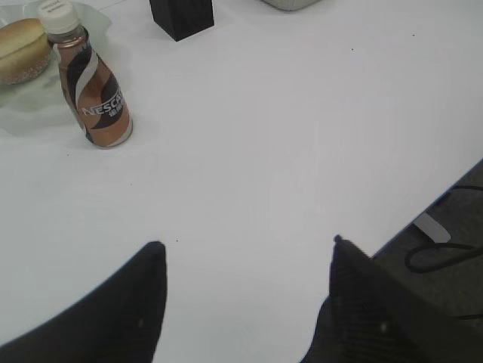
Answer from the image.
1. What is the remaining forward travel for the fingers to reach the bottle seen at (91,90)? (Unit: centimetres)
28.5 cm
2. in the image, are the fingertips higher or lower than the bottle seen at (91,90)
lower
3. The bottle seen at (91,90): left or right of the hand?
left
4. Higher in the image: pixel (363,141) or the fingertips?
pixel (363,141)
